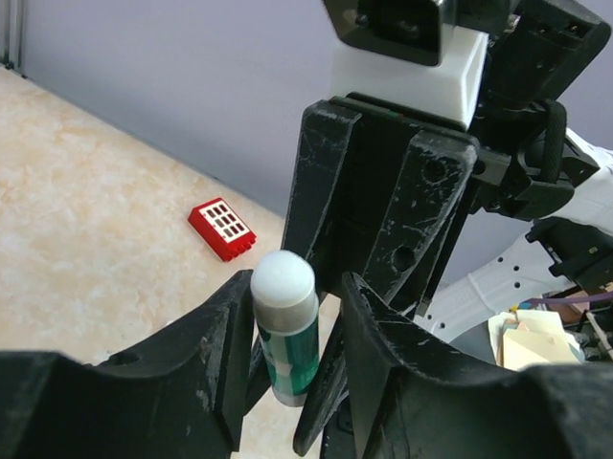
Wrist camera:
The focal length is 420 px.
**Question:** Estimate, in the real 3D scene, the distance from the point at <250, 224> to the point at <290, 53>.
**Answer:** Around 30.0 centimeters.

**Question:** From this vantage point, how far off is the point at <72, 31>?
**Answer:** Its depth is about 70.0 centimeters.

**Question:** Guess how far the point at <532, 377> is from the lens.
**Answer:** Estimated at 3.4 centimeters.

**Question:** Can you tell me which is farther away, the point at <494, 73> or the point at <599, 227>?
**Answer:** The point at <599, 227> is the farther one.

**Question:** What distance is the point at <260, 209> from the camera at?
**Answer:** 79.3 centimeters, roughly.

**Question:** So how far away from us is the point at <290, 53> in this picture?
**Answer:** Approximately 66.8 centimeters.

**Question:** So how far away from us is the point at <250, 224> in this picture?
**Answer:** Its depth is about 75.5 centimeters.

